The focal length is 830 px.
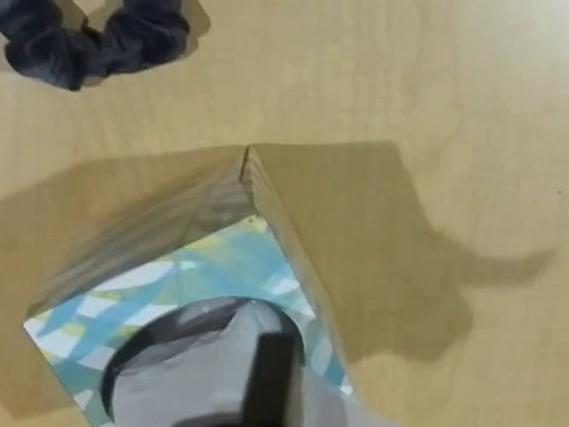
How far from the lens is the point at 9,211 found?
47.5 cm

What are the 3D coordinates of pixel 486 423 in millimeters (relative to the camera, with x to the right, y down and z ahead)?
(136, 141, 539)

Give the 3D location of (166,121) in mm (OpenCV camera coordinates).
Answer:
(-63, -49, 467)

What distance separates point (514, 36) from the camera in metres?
0.465

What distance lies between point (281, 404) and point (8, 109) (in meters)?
0.372

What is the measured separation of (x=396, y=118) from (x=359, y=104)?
0.075 ft

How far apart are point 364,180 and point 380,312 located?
0.279ft

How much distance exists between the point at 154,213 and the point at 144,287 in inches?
3.20

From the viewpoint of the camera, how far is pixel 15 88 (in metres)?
0.457

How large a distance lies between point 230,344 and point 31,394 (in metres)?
0.225

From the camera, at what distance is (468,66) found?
468 mm

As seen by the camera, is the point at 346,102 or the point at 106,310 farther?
the point at 346,102

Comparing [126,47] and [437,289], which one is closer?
[126,47]

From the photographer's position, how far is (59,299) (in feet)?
1.189

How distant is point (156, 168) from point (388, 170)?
0.429 ft

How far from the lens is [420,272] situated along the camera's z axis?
0.504 m

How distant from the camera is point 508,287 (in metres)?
0.510

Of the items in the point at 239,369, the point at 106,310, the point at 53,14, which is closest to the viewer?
the point at 239,369

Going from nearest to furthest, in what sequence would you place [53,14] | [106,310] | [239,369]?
1. [239,369]
2. [106,310]
3. [53,14]

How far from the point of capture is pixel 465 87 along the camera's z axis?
18.59 inches

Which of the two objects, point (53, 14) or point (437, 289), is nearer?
point (53, 14)

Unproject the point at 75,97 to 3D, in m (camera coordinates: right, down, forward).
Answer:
(-0.109, -0.060, 0.460)

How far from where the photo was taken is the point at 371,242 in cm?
49.5
